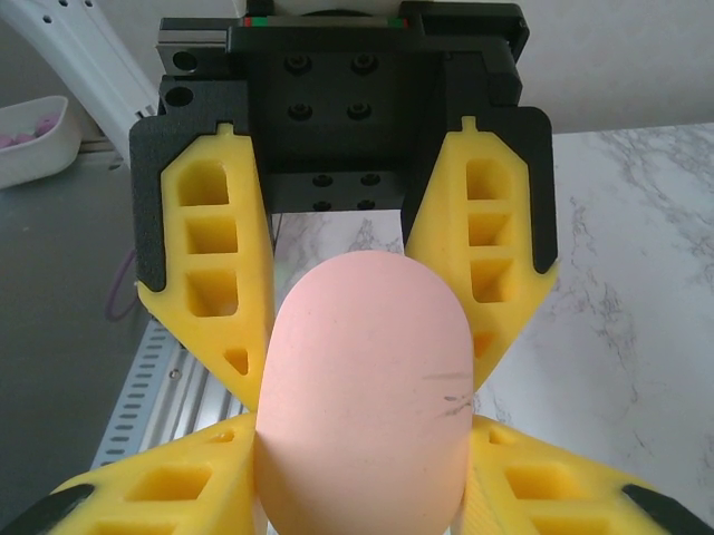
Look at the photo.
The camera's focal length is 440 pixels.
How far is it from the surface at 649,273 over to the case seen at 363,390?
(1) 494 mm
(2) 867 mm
(1) 494 mm

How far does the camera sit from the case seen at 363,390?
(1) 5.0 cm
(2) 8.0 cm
(2) 8.0 cm

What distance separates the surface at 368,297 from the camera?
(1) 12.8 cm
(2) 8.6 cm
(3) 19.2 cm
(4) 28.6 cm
(2) 8.6 cm

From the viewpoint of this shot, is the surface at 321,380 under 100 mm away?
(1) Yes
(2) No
(1) Yes

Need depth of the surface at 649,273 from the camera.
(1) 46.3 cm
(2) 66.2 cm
(1) 46.3 cm

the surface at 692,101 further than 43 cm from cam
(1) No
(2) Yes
(2) Yes

